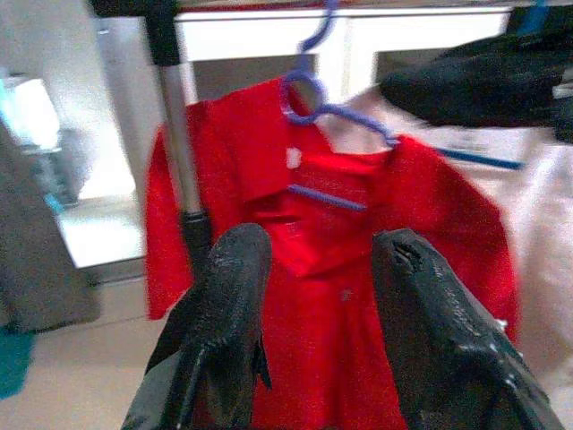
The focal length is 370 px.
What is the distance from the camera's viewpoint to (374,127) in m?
0.294

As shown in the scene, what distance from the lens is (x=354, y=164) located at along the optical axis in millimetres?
331

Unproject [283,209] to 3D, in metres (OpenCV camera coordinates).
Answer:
(-0.007, -0.006, 0.373)

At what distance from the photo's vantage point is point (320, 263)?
0.378m

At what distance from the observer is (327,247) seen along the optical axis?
1.220ft

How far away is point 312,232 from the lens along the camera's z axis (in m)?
0.377

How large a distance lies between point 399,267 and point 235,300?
3.5 centimetres

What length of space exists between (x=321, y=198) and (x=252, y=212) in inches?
2.94

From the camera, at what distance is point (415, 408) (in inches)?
2.74

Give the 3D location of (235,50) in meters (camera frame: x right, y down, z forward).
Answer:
(-0.105, -0.312, 0.686)

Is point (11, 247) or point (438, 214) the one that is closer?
point (438, 214)

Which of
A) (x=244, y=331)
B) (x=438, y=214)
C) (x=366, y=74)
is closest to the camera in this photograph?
(x=244, y=331)

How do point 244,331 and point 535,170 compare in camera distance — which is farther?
point 535,170

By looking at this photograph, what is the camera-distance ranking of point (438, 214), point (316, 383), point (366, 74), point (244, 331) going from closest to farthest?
point (244, 331) → point (438, 214) → point (316, 383) → point (366, 74)

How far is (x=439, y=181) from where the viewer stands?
27.9 centimetres

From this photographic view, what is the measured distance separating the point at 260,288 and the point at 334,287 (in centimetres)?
32.1

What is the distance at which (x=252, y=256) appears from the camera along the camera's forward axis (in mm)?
79

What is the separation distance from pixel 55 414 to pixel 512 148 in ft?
3.702

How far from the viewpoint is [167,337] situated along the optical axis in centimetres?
6.4

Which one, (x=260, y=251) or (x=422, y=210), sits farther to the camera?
(x=422, y=210)

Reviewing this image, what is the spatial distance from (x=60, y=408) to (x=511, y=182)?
3.641 feet

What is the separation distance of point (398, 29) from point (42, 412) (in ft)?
4.048

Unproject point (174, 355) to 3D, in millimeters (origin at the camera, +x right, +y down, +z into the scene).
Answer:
(-20, 23, 61)
